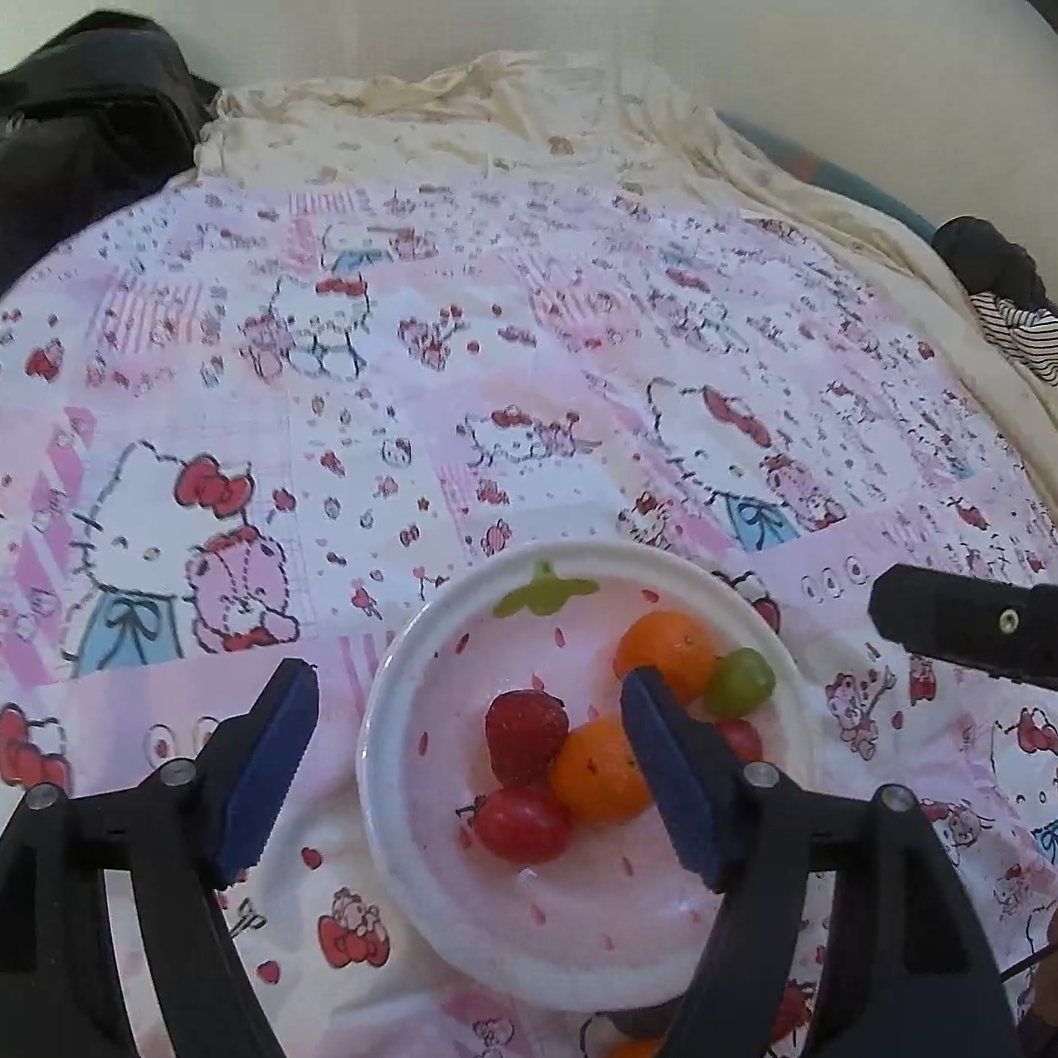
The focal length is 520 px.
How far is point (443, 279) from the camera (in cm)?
37.6
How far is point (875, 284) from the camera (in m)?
0.547
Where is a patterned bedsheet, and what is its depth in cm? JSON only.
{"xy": [230, 435], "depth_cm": 25.2}
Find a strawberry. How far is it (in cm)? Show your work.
Pixel: (527, 722)
Endpoints: (485, 737), (565, 737)
Size in the image = 565 - 485 = 80 px
Actual size ≈ 2.9 cm
Depth = focal length * actual size / size in the image = 520 * 2.9 / 80 = 18.9 cm
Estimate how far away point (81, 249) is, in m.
0.268
